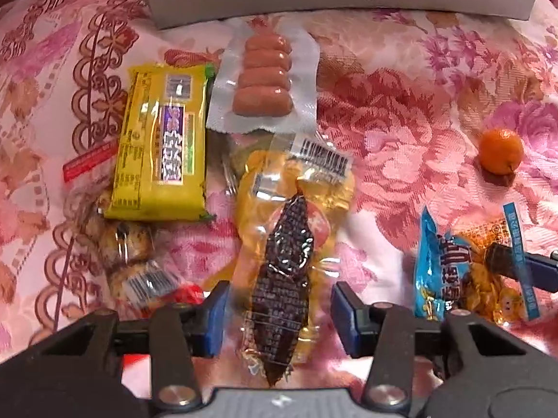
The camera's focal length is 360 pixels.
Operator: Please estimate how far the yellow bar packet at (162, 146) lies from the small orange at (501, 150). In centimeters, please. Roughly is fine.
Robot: 23 centimeters
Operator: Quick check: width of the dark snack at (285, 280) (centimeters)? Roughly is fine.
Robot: 2 centimeters
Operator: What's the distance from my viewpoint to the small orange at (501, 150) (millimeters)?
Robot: 222 millimeters
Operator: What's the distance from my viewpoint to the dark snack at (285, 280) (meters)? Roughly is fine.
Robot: 0.14 meters
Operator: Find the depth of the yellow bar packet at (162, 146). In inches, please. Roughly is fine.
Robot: 8 inches
